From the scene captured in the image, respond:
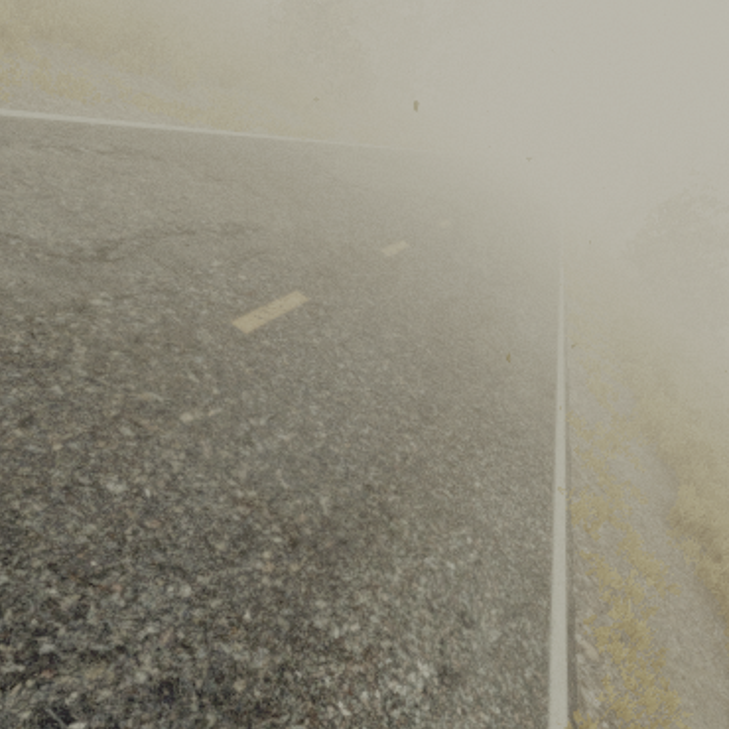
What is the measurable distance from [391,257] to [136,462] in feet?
23.5

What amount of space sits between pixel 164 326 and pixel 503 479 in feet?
11.3

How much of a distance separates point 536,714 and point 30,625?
2.95 m

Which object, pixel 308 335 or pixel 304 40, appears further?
pixel 304 40

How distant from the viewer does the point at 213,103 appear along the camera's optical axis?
45.7 feet

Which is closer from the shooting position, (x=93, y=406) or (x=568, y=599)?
(x=93, y=406)

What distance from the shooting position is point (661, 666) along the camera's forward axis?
16.9 feet

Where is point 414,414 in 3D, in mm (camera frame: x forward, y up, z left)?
(6347, -515, -541)

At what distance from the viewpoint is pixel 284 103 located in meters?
18.2

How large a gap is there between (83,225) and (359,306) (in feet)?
10.00

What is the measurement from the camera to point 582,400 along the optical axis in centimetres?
1056

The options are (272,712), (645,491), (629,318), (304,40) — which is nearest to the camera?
(272,712)

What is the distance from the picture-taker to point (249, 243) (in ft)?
25.5

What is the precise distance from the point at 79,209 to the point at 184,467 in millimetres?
3360

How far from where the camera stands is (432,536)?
4.84 metres

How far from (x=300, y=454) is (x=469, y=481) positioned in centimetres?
184

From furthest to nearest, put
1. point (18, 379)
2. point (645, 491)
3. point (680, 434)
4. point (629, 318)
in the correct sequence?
point (629, 318) → point (680, 434) → point (645, 491) → point (18, 379)

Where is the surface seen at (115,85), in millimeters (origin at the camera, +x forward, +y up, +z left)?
(11204, 4461, 3876)

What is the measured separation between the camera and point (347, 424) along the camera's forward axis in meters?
5.52

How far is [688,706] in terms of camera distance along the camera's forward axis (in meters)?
4.99

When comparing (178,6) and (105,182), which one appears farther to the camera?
(178,6)

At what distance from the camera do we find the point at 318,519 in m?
4.33

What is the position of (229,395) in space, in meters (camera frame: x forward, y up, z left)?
(5.01, -0.24, 0.98)
